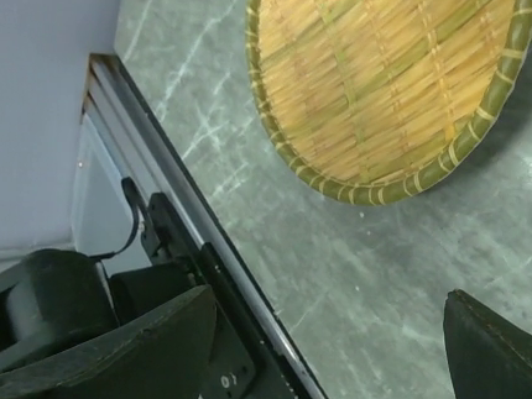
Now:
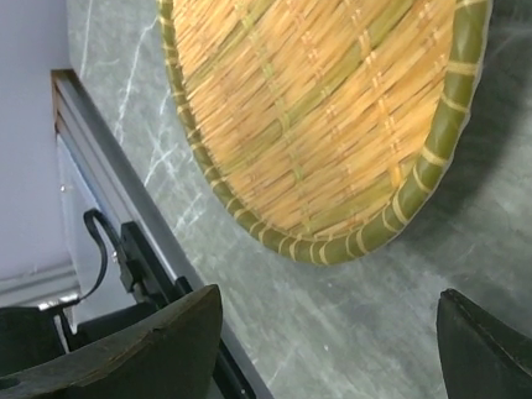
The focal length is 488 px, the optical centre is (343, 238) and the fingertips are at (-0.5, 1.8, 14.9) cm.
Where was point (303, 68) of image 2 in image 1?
[374, 56]
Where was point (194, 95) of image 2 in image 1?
[268, 74]
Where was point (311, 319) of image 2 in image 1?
[345, 264]
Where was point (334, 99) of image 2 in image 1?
[400, 79]
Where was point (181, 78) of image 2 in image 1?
[258, 59]
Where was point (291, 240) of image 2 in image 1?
[349, 188]
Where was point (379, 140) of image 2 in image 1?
[437, 108]
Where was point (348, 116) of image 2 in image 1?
[411, 92]
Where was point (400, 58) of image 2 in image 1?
[461, 49]
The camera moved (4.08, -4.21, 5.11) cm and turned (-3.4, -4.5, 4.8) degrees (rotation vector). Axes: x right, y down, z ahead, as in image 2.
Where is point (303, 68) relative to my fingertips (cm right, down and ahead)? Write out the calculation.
Match in image 1: (374, 56)
Lens distortion: small
Corrected for the turn = (374, 56) rotated by (3.4, 4.5, -4.8) degrees = (397, 17)
Parallax in x = 397 − 303 = 94 px
Pixels from centre = 397 − 343 = 54 px
Depth = (focal length × move right − pixels from centre × move ahead) / parallax = (488 × 4.08 − 54 × 5.11) / 94 = (1991.04 − 275.94) / 94 = 1715.1 / 94 = 18.2 cm
Right of the camera = (x − centre x) × depth / focal length = (303 − 343) × 18.2 / 488 = -1.5 cm
Down from the camera = (y − centre y) × depth / focal length = (68 − 238) × 18.2 / 488 = -6.3 cm
Offset = (right, down, depth) − fingertips = (-1.5, -6.3, 18.2) − (-0.5, 1.8, 14.9) = (-1.0, -8.1, 3.3) cm
Would the fingertips close on that exact spot? no
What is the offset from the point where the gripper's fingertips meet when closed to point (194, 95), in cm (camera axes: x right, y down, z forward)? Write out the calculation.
Match in image 1: (268, 74)
Lens distortion: small
Corrected for the turn = (268, 74) rotated by (3.4, 4.5, -4.8) degrees = (291, 48)
Parallax in x = 291 − 194 = 97 px
Pixels from centre = 291 − 343 = -52 px
Depth = (focal length × move right − pixels from centre × move ahead) / parallax = (488 × 4.08 − (-52) × 5.11) / 97 = (1991.04 − (-265.72)) / 97 = 2256.76 / 97 = 23.3 cm
Right of the camera = (x − centre x) × depth / focal length = (194 − 343) × 23.3 / 488 = -7.1 cm
Down from the camera = (y − centre y) × depth / focal length = (95 − 238) × 23.3 / 488 = -6.8 cm
Offset = (right, down, depth) − fingertips = (-7.1, -6.8, 23.3) − (-0.5, 1.8, 14.9) = (-6.6, -8.6, 8.4) cm
Would the fingertips close on that exact spot? no
